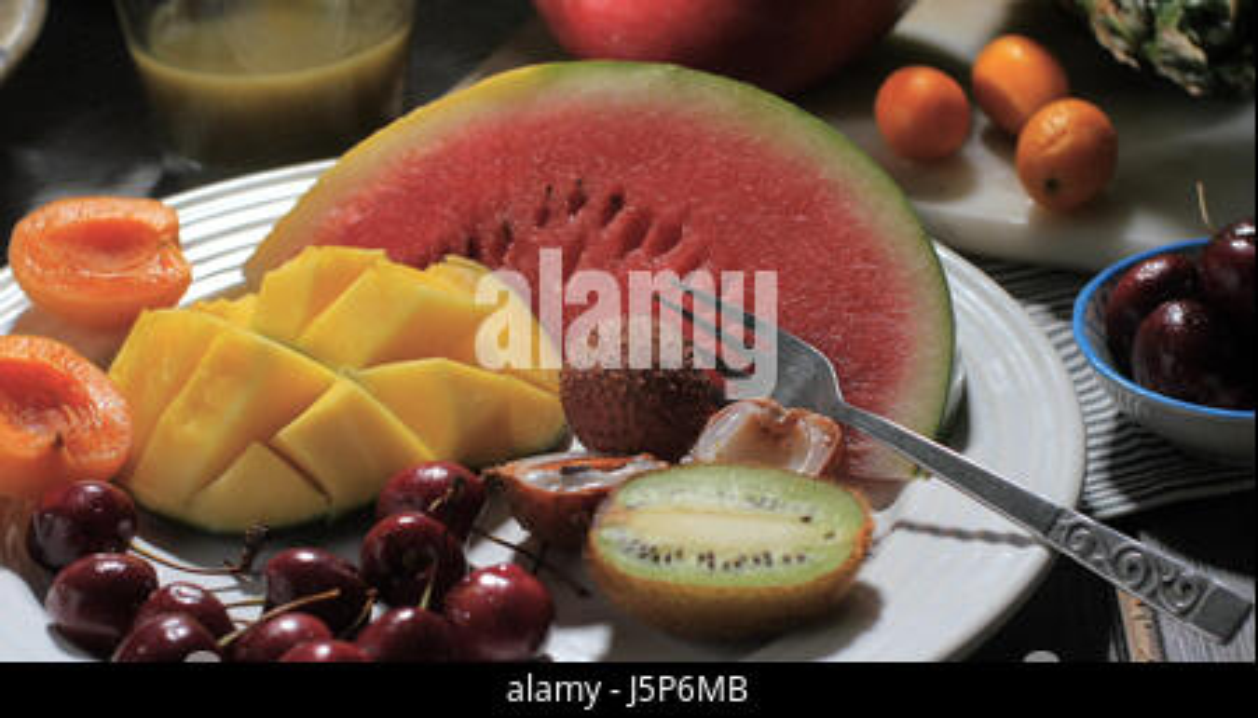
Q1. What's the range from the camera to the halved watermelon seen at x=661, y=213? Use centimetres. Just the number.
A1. 63.1

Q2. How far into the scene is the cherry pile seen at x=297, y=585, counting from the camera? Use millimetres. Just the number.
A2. 518

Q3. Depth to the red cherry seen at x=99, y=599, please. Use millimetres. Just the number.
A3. 520

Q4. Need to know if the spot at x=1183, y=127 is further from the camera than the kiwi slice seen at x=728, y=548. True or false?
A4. True

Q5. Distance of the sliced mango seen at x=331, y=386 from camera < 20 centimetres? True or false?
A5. False

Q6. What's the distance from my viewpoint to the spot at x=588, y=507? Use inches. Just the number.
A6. 21.4

